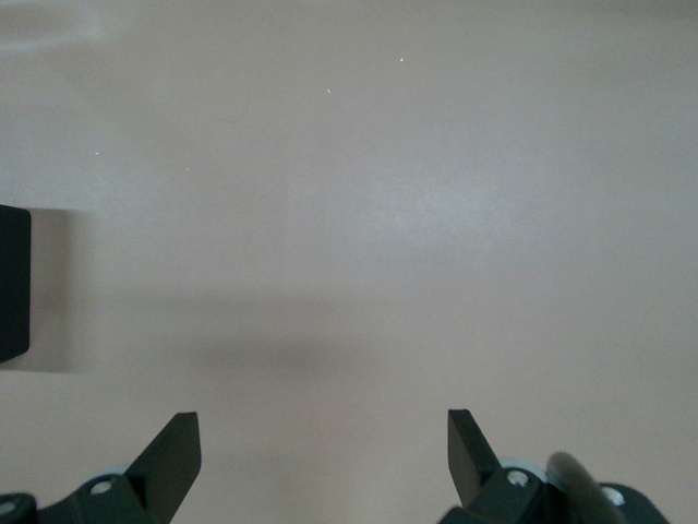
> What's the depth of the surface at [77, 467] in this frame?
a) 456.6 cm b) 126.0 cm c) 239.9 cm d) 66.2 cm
d
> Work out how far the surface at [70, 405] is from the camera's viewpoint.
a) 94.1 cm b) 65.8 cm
b
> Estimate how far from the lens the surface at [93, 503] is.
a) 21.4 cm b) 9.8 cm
b
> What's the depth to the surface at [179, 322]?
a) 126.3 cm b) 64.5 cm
b
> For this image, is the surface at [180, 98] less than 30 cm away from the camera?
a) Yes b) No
b
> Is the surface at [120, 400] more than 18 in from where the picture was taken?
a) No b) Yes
b
